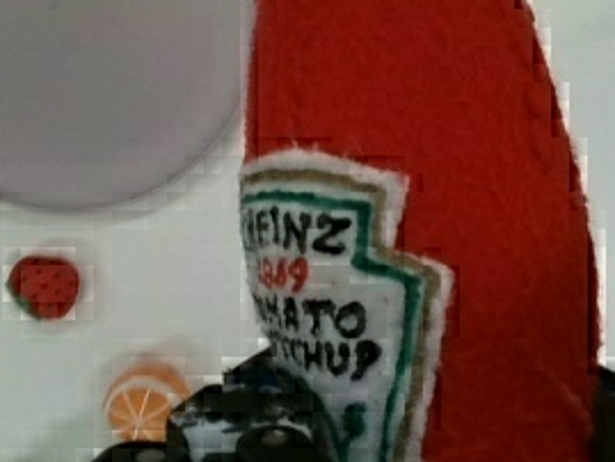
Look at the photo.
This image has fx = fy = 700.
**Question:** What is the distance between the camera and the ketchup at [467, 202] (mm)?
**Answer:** 129 mm, roughly.

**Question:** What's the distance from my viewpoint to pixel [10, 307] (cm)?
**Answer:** Maybe 40.0 cm.

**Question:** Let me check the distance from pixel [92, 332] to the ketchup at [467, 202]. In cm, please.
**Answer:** roughly 32.6 cm

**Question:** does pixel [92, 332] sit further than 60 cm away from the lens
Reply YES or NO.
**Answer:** NO.

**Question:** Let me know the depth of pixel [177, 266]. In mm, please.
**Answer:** That's 418 mm.

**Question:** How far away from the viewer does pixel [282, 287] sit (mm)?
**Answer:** About 133 mm.

